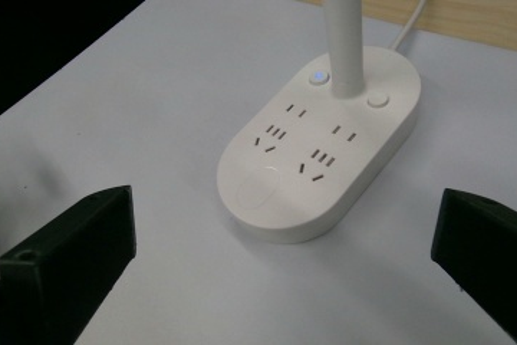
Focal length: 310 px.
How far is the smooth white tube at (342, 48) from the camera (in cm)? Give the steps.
Real size ≈ 2.1 cm
Endpoints: (329, 49), (362, 47)
Size in the image = √((362 - 329)² + (49 - 47)²) = 33 px
Depth = focal length × real size / size in the image = 310 × 2.1 / 33 = 19.7 cm
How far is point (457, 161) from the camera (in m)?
0.21
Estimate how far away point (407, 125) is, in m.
0.22
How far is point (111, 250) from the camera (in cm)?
7.9
